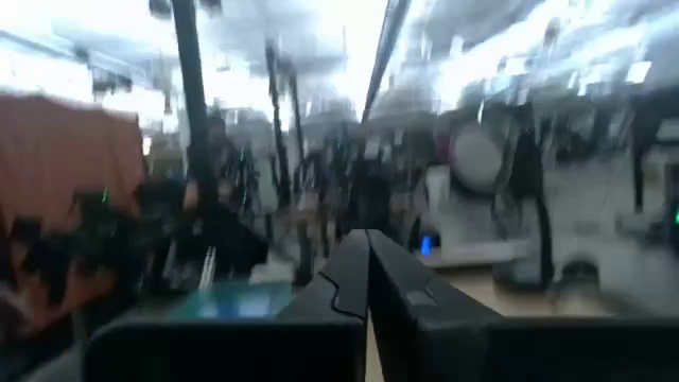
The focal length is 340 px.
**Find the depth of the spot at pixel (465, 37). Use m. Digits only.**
3.52

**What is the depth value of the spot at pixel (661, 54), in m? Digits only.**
3.46

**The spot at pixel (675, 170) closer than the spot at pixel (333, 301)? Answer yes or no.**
No.

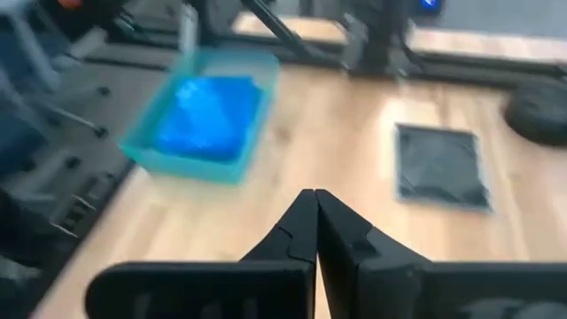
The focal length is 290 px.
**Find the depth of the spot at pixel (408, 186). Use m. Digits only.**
0.42

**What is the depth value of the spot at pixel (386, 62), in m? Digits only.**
0.55

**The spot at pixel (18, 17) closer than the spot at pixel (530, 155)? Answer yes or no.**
No.

